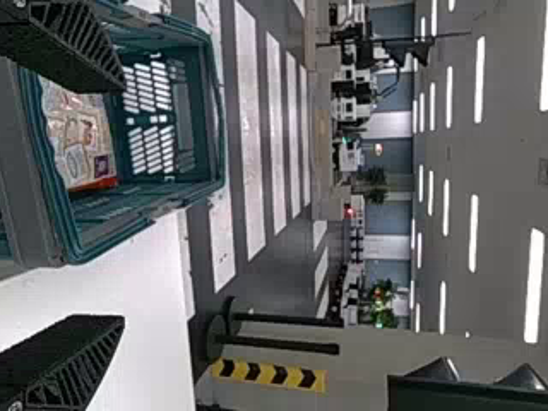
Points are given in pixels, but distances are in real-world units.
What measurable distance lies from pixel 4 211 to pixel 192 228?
2143 millimetres

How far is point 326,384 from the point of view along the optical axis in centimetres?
245.4

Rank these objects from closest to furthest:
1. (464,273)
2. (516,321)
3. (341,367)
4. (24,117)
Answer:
(24,117), (341,367), (516,321), (464,273)

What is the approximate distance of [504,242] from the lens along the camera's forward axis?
15.186ft

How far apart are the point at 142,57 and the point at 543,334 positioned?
14.185 ft

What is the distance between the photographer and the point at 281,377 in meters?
2.47

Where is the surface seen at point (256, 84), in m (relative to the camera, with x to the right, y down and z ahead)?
(-0.175, -1.164, 3.567)

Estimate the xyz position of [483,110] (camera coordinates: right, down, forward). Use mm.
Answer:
(3099, -1409, 5508)

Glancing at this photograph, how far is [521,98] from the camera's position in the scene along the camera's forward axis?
4.14 metres

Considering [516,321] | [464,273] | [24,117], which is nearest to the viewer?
[24,117]

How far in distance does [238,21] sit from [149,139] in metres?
2.96

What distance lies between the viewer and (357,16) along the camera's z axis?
27.423ft

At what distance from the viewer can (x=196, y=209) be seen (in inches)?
94.51

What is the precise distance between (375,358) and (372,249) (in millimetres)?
10051

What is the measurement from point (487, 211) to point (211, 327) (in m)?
4.54

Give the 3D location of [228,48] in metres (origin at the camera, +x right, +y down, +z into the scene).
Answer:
(-0.359, -1.236, 2.906)

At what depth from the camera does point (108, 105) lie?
53.0 centimetres

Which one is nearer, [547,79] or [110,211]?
[110,211]

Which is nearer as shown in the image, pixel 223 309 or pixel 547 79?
pixel 223 309

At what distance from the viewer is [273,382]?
246.4 centimetres

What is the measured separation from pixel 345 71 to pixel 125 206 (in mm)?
9101

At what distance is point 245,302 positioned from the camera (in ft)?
10.95

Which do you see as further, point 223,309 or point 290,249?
point 290,249
